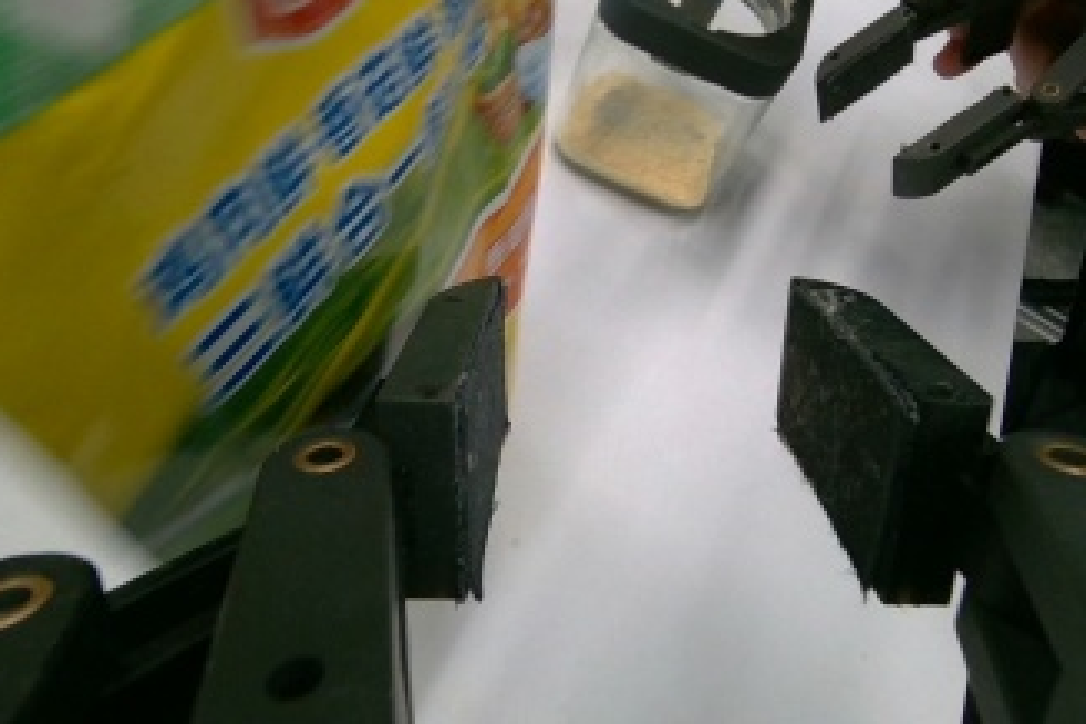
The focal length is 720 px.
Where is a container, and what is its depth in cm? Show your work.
Location: (699, 31)
Edge pixels: (591, 27), (770, 99)
Span in pixels = sqrt((770 - 591)**2 + (99 - 27)**2) = 193 px
Actual span ~ 6.9 cm
Depth = focal length * actual span / span in pixels = 720 * 6.9 / 193 = 25.7 cm
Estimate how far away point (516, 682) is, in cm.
19.5
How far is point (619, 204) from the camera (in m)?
0.30
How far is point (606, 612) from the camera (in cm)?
21.1
